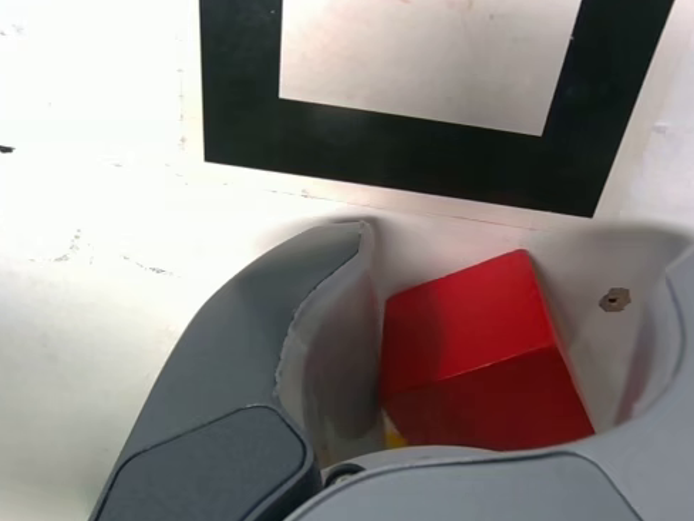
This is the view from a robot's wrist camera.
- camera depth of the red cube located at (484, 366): 4.5 in
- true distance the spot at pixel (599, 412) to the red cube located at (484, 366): 3.0 in
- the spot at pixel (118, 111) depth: 5.3 in
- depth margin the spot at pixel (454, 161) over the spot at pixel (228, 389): 2.1 in
